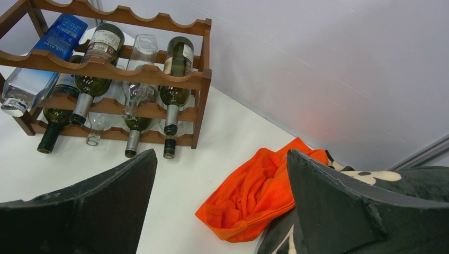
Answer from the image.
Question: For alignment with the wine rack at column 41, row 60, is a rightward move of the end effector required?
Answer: No.

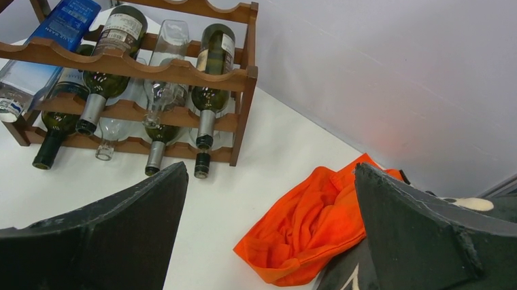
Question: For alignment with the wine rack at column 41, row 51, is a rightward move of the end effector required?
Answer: No.

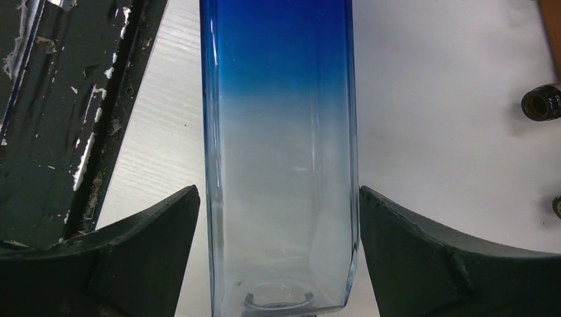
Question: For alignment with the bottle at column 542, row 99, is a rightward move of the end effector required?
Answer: Yes.

